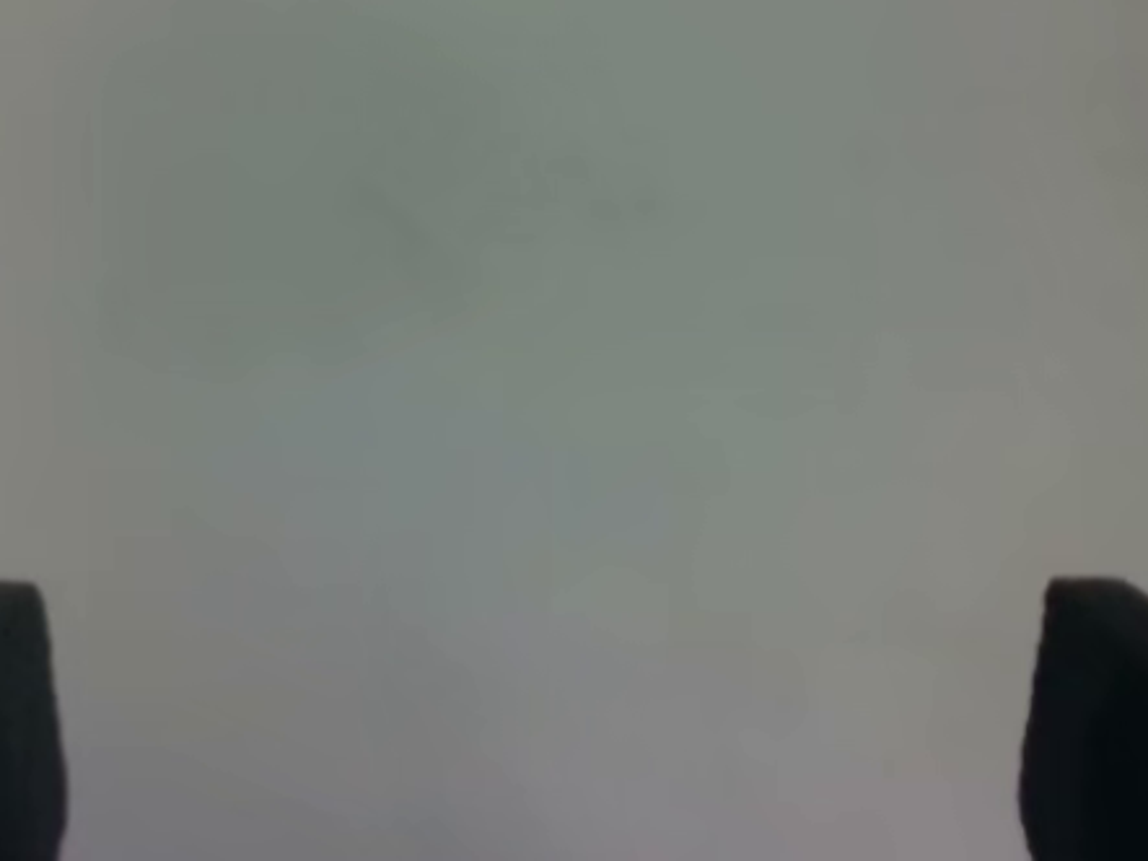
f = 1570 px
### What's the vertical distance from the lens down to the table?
33.5 cm.

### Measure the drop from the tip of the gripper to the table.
21.7 cm.

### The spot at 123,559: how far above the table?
0.0 cm.

